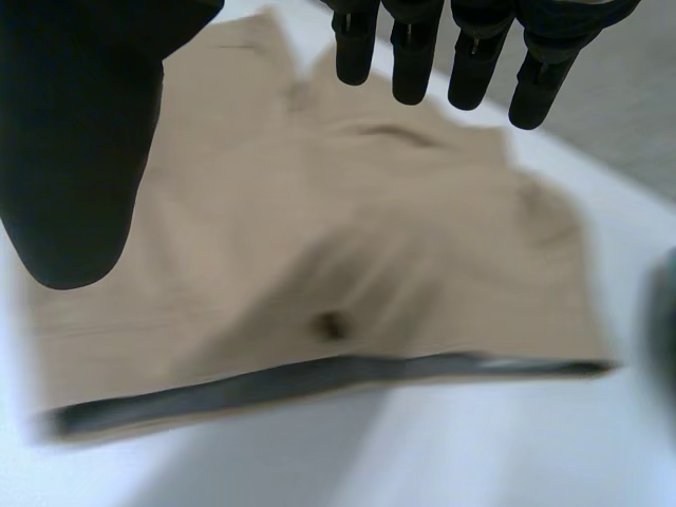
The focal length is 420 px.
- point 513,331 observed depth: 357 millimetres
- direct distance point 171,222–point 476,360: 272 millimetres
- point 357,227 → point 221,317 length: 143 millimetres
